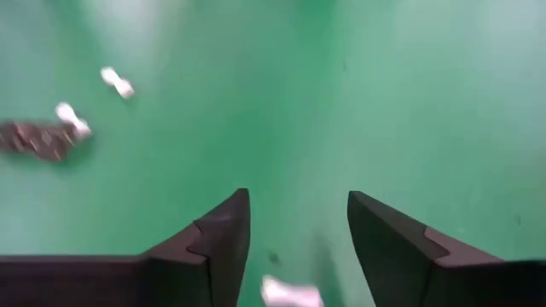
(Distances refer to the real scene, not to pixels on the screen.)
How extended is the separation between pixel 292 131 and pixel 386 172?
0.061 m

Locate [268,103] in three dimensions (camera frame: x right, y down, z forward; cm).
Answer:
(-0.5, -3.5, 18.8)

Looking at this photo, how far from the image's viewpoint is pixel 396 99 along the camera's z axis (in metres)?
0.191

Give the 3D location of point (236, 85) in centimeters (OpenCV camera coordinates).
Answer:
(-2.8, -5.0, 19.8)

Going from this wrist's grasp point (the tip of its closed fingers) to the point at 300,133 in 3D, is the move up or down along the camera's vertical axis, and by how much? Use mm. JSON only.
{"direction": "up", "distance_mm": 32}

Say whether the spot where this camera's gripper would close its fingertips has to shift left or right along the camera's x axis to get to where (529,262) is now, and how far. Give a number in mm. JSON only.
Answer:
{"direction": "right", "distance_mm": 25}

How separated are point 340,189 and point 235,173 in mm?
59

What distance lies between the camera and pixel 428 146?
16.7cm

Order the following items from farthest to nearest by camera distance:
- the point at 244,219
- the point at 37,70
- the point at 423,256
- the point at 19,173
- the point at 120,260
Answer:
the point at 37,70, the point at 19,173, the point at 244,219, the point at 423,256, the point at 120,260

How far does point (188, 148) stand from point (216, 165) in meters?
0.021

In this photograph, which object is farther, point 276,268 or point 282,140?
point 282,140

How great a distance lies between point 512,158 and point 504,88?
2.61 inches

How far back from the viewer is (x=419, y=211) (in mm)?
143

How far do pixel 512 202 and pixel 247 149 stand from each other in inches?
5.80

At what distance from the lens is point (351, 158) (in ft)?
0.532

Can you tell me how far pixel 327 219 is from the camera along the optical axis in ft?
0.461

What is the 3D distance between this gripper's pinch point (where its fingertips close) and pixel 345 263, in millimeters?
43

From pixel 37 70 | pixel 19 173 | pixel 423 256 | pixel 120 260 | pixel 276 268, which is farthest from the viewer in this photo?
pixel 37 70

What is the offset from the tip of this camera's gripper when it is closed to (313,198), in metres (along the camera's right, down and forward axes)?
(0.009, 0.005, 0.038)

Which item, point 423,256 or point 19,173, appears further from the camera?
point 19,173

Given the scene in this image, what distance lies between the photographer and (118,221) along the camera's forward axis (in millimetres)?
139

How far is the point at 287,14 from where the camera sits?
254 millimetres

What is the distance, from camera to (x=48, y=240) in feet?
0.438

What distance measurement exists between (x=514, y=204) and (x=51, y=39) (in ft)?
1.148

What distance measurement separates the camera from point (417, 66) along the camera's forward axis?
0.212 metres

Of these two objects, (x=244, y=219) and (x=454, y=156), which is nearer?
(x=244, y=219)

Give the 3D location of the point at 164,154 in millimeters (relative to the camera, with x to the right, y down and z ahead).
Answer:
(-66, 0, 163)
